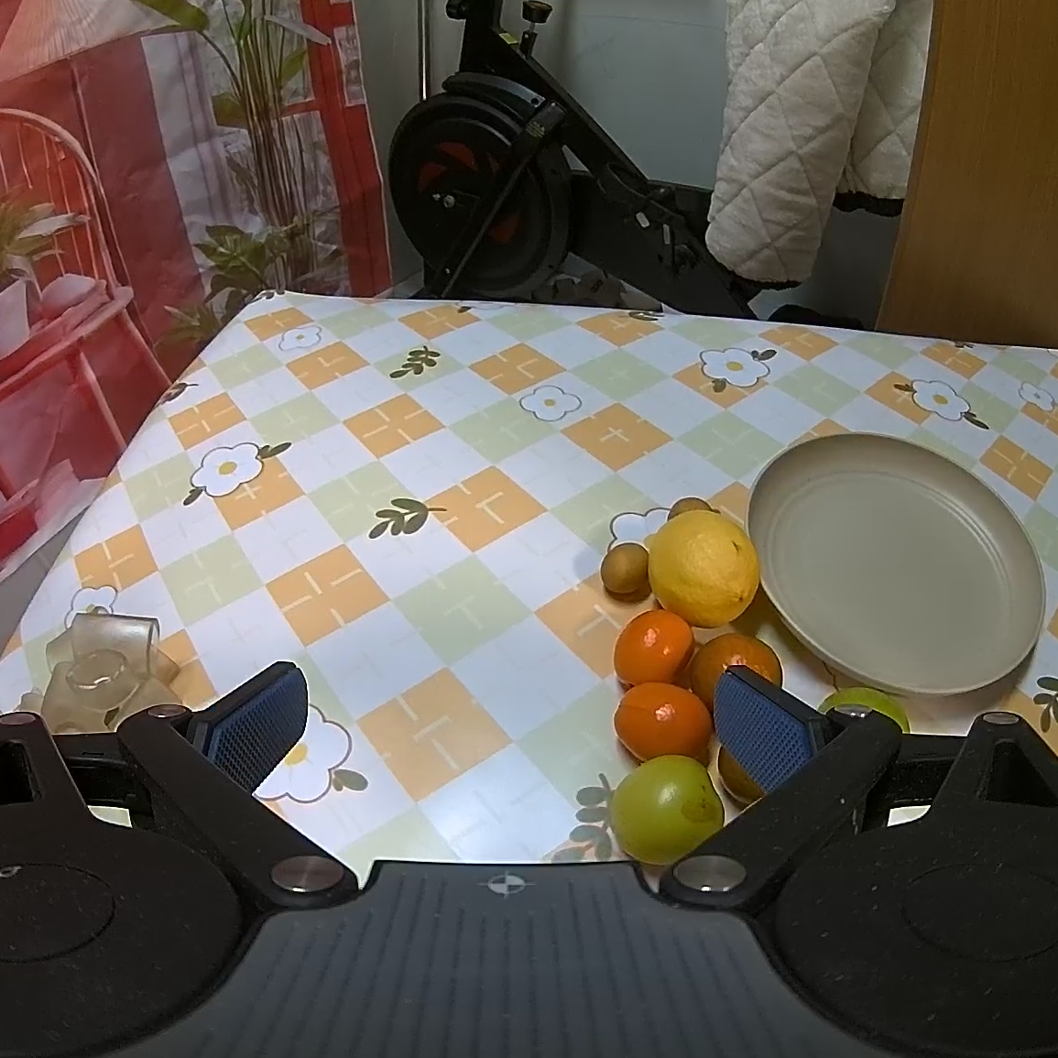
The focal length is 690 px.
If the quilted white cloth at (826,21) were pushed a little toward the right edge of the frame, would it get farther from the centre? yes
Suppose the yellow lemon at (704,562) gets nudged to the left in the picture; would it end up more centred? yes
